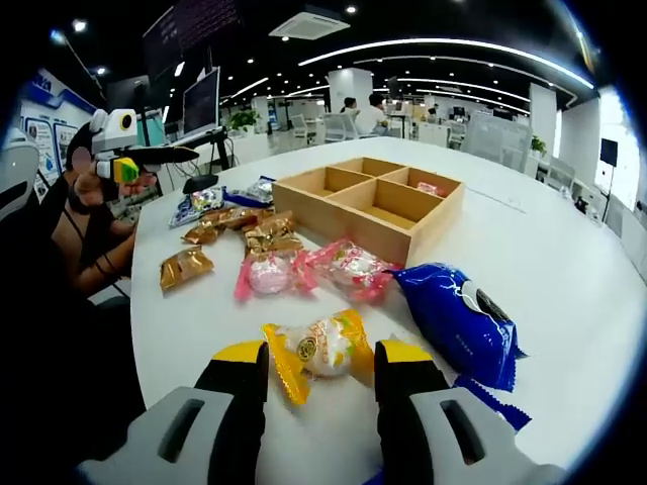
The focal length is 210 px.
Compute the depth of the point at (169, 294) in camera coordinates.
176 mm
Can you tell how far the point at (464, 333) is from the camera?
94 mm
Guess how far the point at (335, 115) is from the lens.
2969 mm
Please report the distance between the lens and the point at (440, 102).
4123 mm
